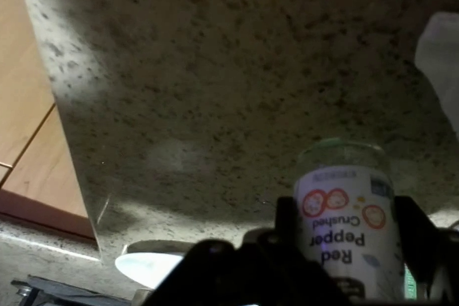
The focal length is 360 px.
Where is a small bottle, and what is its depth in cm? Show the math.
Location: (348, 238)
Edge pixels: (299, 229), (394, 215)
Apparent size = sqrt((394 - 299)^2 + (229 - 215)^2) = 96 px
Real size ≈ 3.7 cm
Depth = focal length * real size / apparent size = 360 * 3.7 / 96 = 13.9 cm
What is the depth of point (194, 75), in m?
0.165
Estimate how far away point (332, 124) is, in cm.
17.7
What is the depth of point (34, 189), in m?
0.585
